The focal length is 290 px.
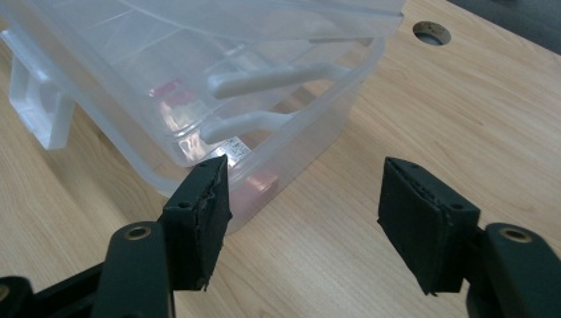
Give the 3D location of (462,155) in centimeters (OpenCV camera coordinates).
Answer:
(17.8, -0.3, 27.9)

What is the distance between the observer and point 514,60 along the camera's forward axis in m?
0.354

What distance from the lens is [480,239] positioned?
6.8 cm

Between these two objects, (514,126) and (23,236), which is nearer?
(23,236)

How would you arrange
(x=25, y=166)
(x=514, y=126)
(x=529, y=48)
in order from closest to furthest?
(x=25, y=166), (x=514, y=126), (x=529, y=48)

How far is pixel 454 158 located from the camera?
0.277 m

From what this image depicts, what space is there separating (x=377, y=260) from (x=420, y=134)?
138 millimetres

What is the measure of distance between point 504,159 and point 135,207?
343mm

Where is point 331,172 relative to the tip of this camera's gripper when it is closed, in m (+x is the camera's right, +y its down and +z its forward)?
(0.038, 0.006, 0.149)

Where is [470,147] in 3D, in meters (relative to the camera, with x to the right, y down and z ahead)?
(0.189, -0.011, 0.284)

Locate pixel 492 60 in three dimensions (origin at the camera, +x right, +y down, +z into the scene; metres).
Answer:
(0.263, -0.121, 0.352)

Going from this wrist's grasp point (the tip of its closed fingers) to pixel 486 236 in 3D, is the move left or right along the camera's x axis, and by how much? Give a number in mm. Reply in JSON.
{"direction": "right", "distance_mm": 38}

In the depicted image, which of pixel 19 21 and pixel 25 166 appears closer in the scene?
pixel 19 21

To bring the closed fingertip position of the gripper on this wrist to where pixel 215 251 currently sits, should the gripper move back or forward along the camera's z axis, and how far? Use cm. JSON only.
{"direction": "back", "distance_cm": 2.8}

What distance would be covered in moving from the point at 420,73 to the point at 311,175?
0.191 m

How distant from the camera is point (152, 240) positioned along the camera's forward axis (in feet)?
0.211

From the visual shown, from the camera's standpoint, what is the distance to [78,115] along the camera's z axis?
27.7 centimetres

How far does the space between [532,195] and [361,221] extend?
0.542 feet

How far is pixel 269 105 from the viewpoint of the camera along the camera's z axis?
0.293 metres

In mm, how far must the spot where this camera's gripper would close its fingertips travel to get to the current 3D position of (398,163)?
36

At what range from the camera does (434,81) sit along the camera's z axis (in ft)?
1.077

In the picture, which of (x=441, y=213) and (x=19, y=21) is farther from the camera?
(x=19, y=21)

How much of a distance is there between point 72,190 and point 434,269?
0.270 meters

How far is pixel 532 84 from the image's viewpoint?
33.4cm

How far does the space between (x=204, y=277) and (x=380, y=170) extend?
22.3 centimetres

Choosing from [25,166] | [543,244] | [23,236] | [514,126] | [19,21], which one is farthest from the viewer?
[514,126]

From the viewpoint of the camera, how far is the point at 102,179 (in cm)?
24.5
